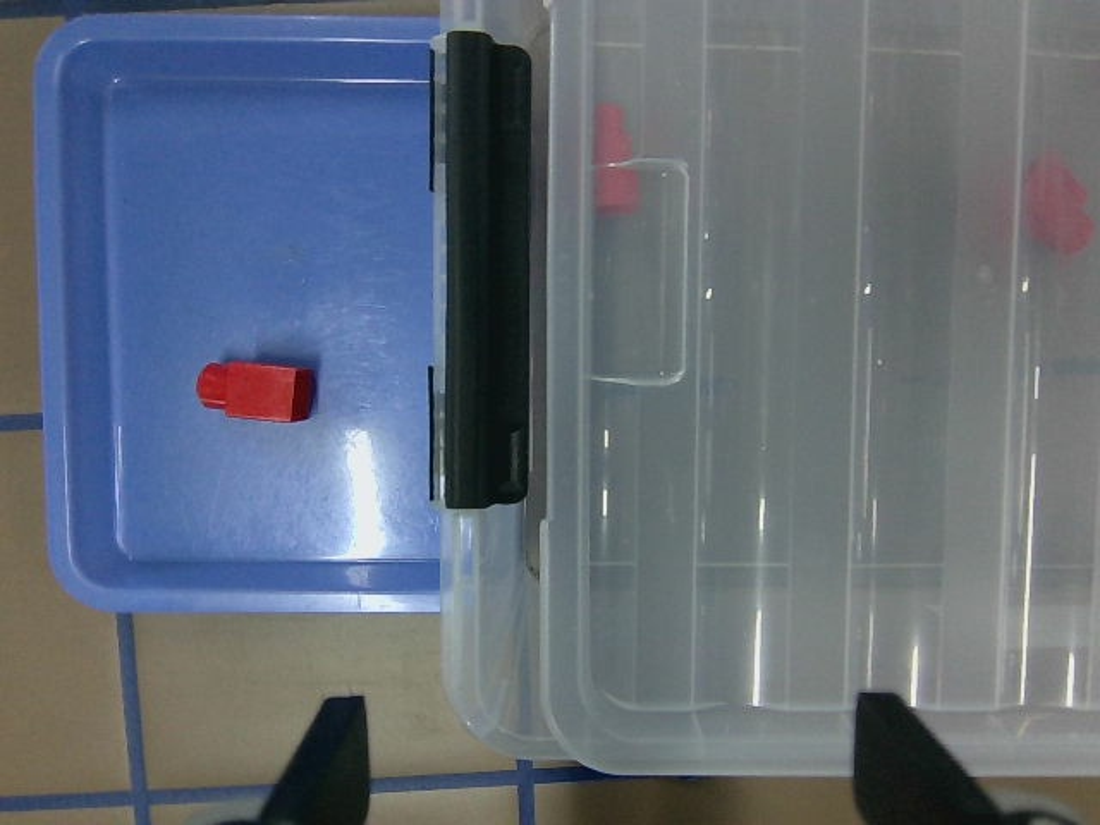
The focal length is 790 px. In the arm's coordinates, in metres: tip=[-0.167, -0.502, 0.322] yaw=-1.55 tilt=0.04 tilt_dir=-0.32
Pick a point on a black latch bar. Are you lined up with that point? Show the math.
Black latch bar: pixel (485, 277)
Going straight down, the gripper lands at: (568, 476)
Offset right in the picture ≈ -0.036 m
Offset up in the picture ≈ 0.102 m
Picture right, in the arm's axes = (cos(yaw), sin(yaw)) = (cos(-1.55), sin(-1.55)) = (0.021, -1.000)
Picture up, in the arm's axes = (-sin(yaw), cos(yaw)) = (1.000, 0.021)
Move = offset right × picture right + offset up × picture up = -0.036 × (0.021, -1.000) + 0.102 × (1.000, 0.021) = (0.101, 0.038) m
Target = tip + move = (-0.167, -0.502) + (0.101, 0.038) = (-0.066, -0.464) m
Length of the move = √(0.101² + 0.038²) = 0.108 m
Lined up (within 0.02 m)? 0.108 ≥ 0.02, so no
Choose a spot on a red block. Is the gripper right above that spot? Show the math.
Red block: pixel (255, 389)
Going straight down, the gripper lands at: (568, 476)
Offset right in the picture ≈ -0.178 m
Offset up in the picture ≈ 0.056 m
Picture right, in the arm's axes = (cos(yaw), sin(yaw)) = (cos(-1.55), sin(-1.55)) = (0.021, -1.000)
Picture up, in the arm's axes = (-sin(yaw), cos(yaw)) = (1.000, 0.021)
Move = offset right × picture right + offset up × picture up = -0.178 × (0.021, -1.000) + 0.056 × (1.000, 0.021) = (0.052, 0.179) m
Target = tip + move = (-0.167, -0.502) + (0.052, 0.179) = (-0.115, -0.323) m
Length of the move = √(0.052² + 0.179²) = 0.186 m
Lined up (within 0.02 m)? 0.186 ≥ 0.02, so no
